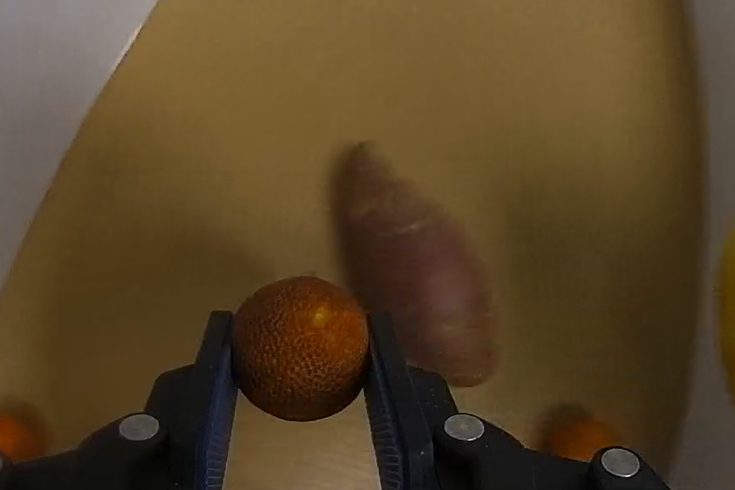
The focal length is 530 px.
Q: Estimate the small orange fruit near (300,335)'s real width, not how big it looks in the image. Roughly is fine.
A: Around 26 mm.
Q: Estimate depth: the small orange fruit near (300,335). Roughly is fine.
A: Around 98 mm.
